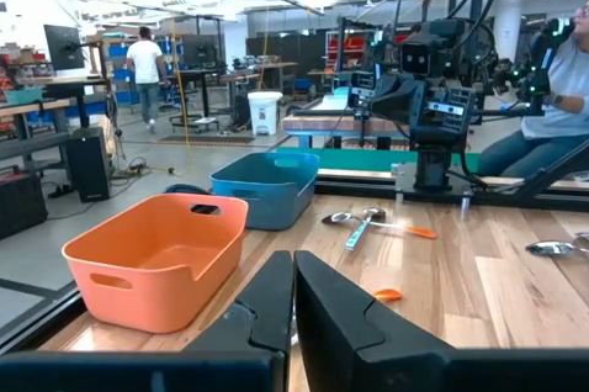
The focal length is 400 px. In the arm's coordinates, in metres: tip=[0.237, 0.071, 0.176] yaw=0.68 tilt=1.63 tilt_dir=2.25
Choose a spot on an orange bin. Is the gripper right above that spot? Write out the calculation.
Orange bin: pixel (154, 259)
Spot straight below the gripper: below the image
Offset right in the image ≈ -0.157 m
Offset up in the image ≈ 0.385 m
Image right, in the arm's axes = (cos(yaw), sin(yaw)) = (cos(0.68), sin(0.68)) = (0.778, 0.629)
Image up, in the arm's axes = (-sin(yaw), cos(yaw)) = (-0.629, 0.778)
Move = offset right × image right + offset up × image up = -0.157 × (0.778, 0.629) + 0.385 × (-0.629, 0.778) = (-0.364, 0.201) m
Target = tip + move = (0.237, 0.071) + (-0.364, 0.201) = (-0.127, 0.272) m
Length of the move = √((-0.364)² + 0.201²) = 0.416 m
Lined up (within 0.02 m)? 0.416 ≥ 0.02, so no
